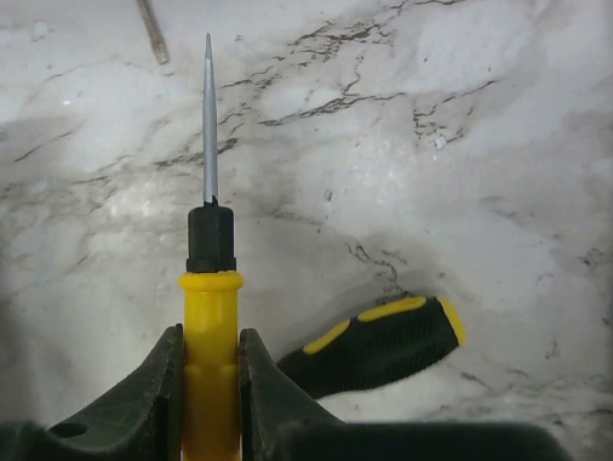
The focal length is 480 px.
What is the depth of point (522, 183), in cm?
15.7
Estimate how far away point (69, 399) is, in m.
0.195
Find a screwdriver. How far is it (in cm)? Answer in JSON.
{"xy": [212, 282], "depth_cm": 12.8}
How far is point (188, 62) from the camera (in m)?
0.163
